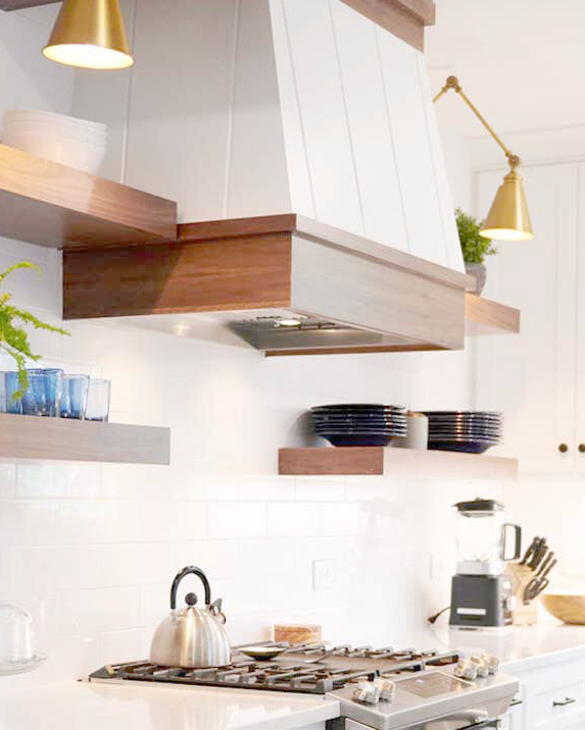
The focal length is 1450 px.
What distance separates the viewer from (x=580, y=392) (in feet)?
16.9

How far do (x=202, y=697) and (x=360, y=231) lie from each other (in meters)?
1.15

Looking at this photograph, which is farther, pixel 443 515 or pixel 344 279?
pixel 443 515

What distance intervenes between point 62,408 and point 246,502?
3.82 ft

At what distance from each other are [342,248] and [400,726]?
1.05 meters

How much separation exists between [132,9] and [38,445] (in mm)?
1175

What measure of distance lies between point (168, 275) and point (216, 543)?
89cm

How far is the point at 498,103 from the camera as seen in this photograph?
15.7 ft

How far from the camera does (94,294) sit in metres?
3.18

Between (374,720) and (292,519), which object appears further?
(292,519)

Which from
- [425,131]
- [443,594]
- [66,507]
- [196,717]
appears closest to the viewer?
[196,717]

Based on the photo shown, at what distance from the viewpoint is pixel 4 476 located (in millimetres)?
3010

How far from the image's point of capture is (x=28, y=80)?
10.4 feet

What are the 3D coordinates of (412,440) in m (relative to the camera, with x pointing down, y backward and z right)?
(0.23, -4.40, 0.37)

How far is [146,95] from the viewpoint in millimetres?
3230

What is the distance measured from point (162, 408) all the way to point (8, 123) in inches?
36.1

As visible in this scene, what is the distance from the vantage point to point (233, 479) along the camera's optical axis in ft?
12.5

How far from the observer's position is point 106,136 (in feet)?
10.2

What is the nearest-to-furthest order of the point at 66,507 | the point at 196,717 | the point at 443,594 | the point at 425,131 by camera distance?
the point at 196,717 → the point at 66,507 → the point at 425,131 → the point at 443,594

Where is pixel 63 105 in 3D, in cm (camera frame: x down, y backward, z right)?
(-59, -327, -52)

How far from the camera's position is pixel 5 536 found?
3.00m

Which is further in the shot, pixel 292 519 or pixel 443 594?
pixel 443 594

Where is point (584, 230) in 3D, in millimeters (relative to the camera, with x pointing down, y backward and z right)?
(-478, -5191, 1040)
